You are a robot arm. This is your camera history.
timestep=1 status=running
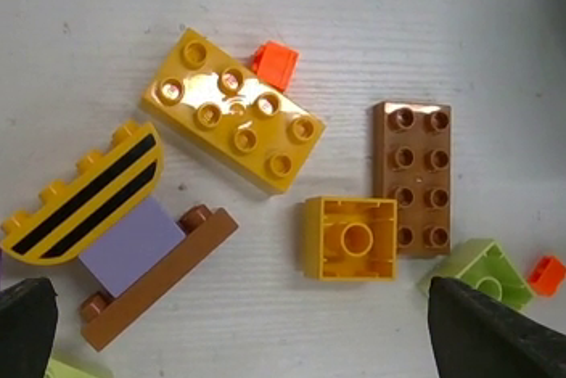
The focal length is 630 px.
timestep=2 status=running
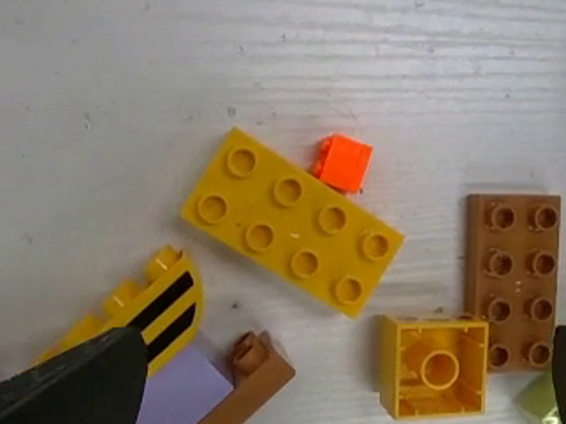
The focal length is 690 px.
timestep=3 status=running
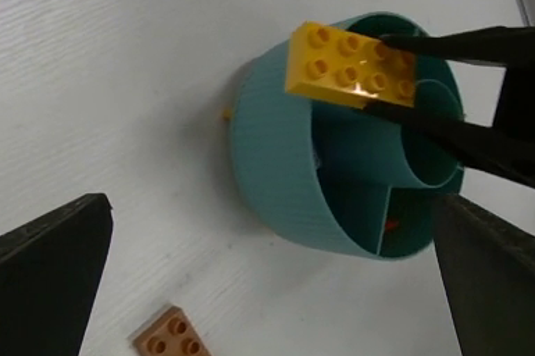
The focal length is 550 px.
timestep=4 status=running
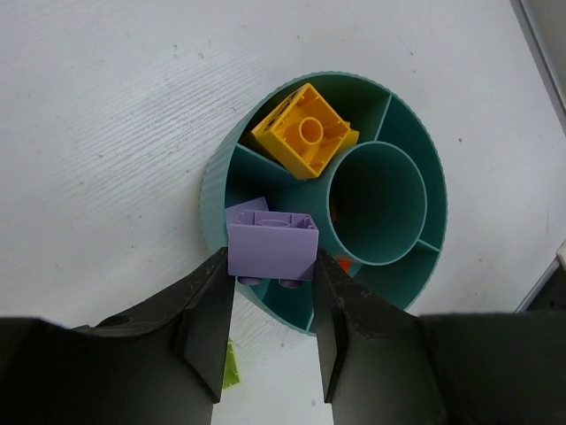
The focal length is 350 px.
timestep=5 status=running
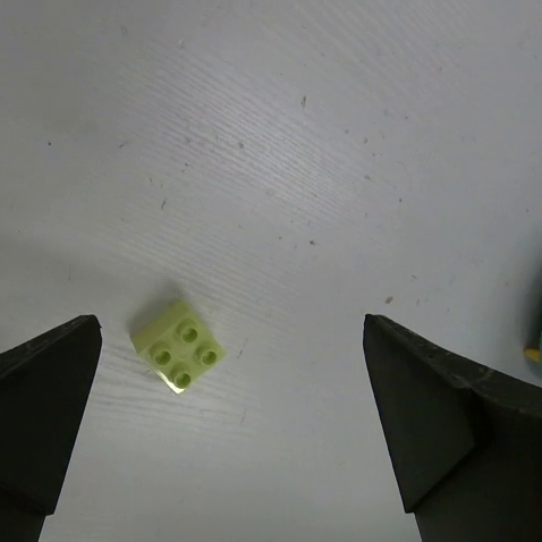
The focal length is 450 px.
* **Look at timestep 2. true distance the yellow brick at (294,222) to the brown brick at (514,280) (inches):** 3
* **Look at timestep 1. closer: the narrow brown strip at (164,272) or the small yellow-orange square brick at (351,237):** narrow brown strip
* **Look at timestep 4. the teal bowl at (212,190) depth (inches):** 7
